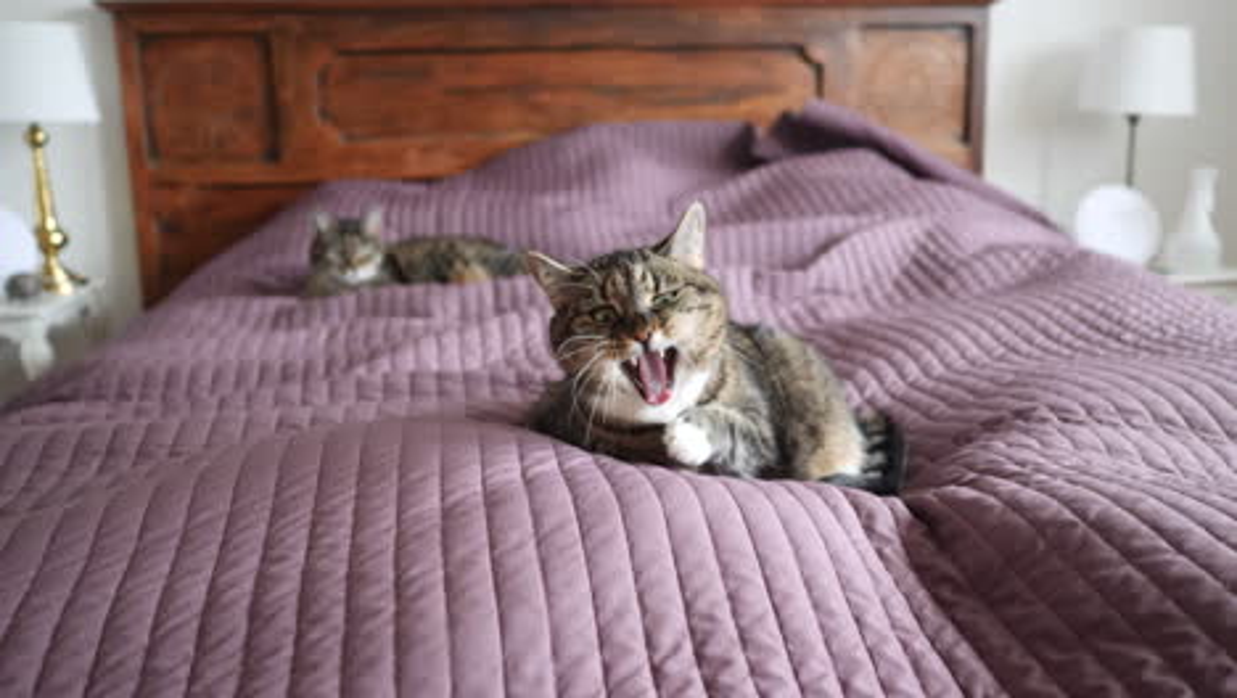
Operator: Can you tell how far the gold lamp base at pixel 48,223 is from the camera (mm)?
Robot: 2747
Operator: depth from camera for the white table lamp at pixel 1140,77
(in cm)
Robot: 281.5
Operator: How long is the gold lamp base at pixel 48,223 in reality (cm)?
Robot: 33.1
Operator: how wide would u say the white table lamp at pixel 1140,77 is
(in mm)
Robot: 230
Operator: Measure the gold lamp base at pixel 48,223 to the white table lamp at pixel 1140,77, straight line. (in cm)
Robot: 215.4
